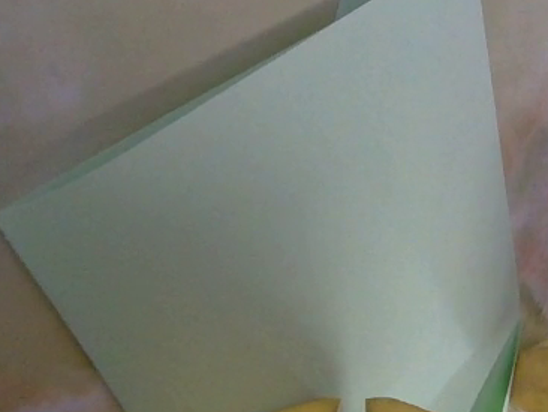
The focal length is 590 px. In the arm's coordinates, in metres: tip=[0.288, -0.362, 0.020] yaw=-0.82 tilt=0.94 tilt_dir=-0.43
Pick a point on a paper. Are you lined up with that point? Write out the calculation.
Paper: pixel (316, 237)
Spot straight below the gripper: (322, 378)
Gap right in the image ~ -0.002 m
Gap up in the image ~ 0.025 m
Image right, in the arm's axes = (cos(yaw), sin(yaw)) = (cos(-0.82), sin(-0.82)) = (0.682, -0.731)
Image up, in the arm's axes = (-sin(yaw), cos(yaw)) = (0.731, 0.682)
Move = gap right * image right + gap up * image up = -0.002 * (0.682, -0.731) + 0.025 * (0.731, 0.682) = (0.017, 0.019) m
Goal = tip + move = (0.288, -0.362) + (0.017, 0.019) = (0.305, -0.343) m
Length of the move = sqrt(0.017**2 + 0.019**2) = 0.025 m
Lined up (within 0.02 m)? 0.025 >= 0.02, so no
